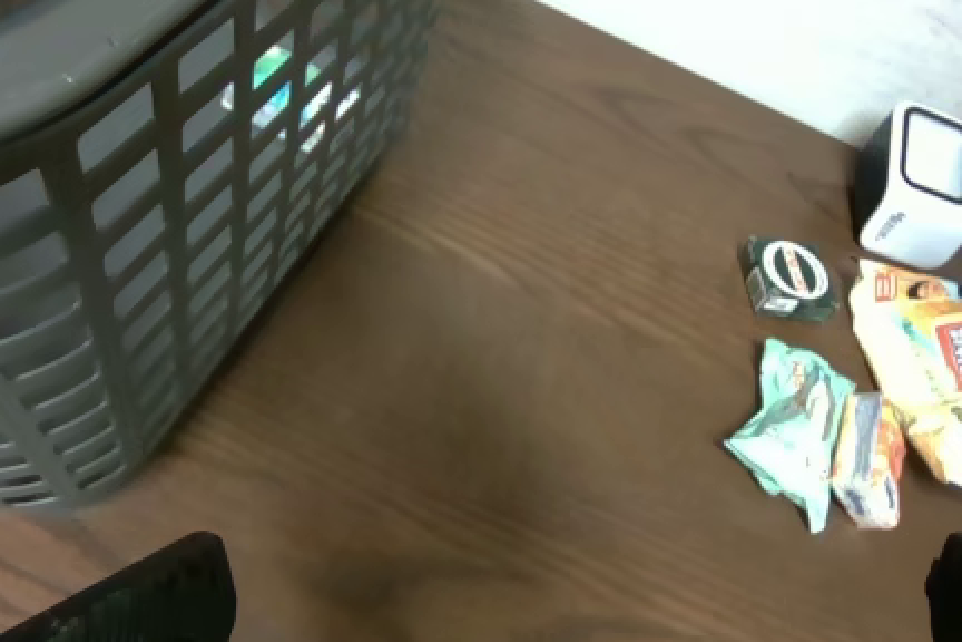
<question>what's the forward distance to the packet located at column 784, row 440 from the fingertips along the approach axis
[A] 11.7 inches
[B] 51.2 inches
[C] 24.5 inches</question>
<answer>A</answer>
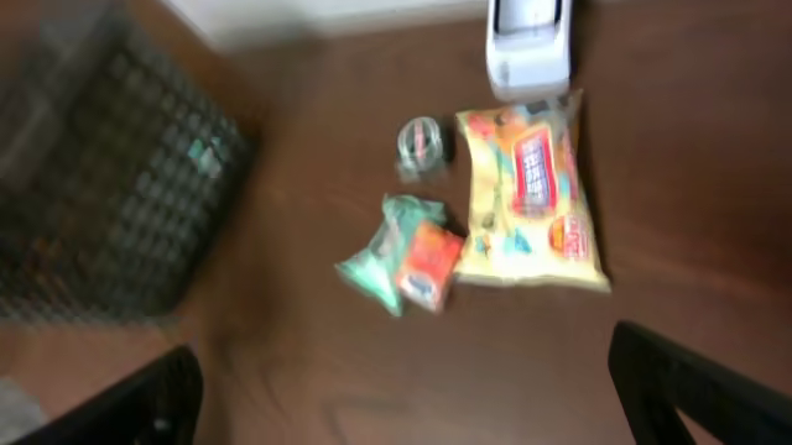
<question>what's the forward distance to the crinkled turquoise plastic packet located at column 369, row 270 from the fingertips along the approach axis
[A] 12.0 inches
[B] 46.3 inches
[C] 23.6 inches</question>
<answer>A</answer>
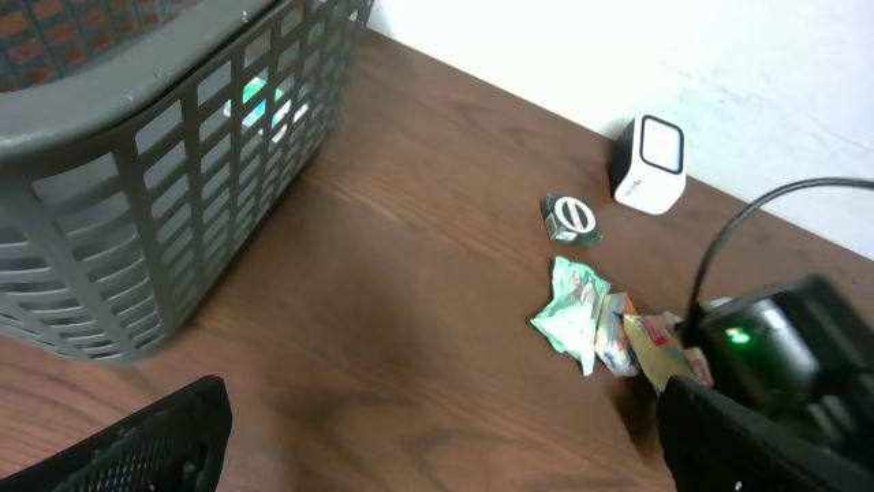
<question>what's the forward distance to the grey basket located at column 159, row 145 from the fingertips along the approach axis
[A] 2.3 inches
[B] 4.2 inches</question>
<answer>B</answer>
